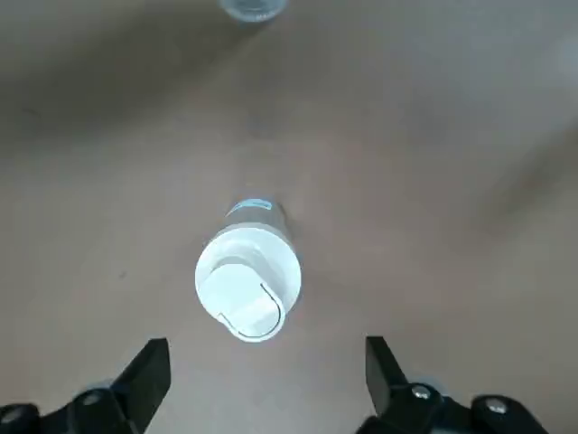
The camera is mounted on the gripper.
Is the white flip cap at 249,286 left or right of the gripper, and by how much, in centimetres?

1.1 left

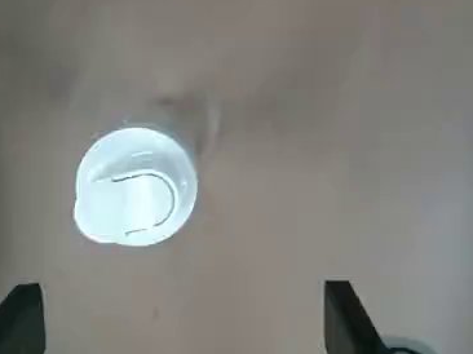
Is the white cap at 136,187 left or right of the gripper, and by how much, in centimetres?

2.6 left

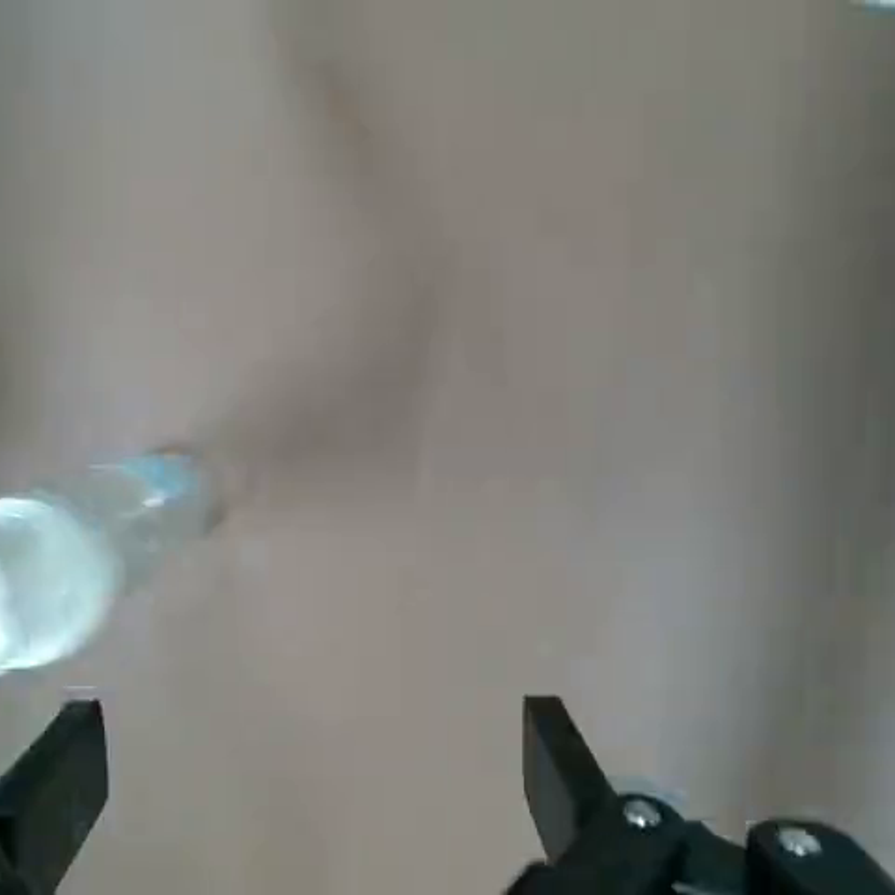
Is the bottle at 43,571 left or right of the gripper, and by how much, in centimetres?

10.6 left

